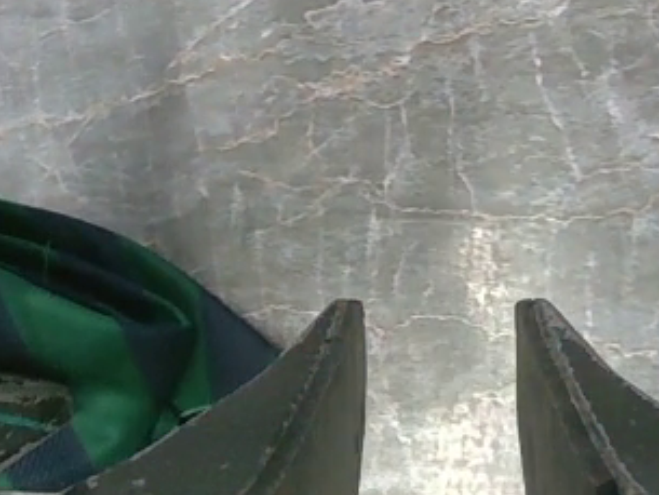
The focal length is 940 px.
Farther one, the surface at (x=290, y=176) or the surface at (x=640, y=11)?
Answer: the surface at (x=290, y=176)
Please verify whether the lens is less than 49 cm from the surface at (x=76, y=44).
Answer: yes
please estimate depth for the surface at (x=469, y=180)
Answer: about 25.6 cm
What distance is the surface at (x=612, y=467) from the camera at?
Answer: about 7.9 cm
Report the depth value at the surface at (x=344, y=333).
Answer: about 12.7 cm
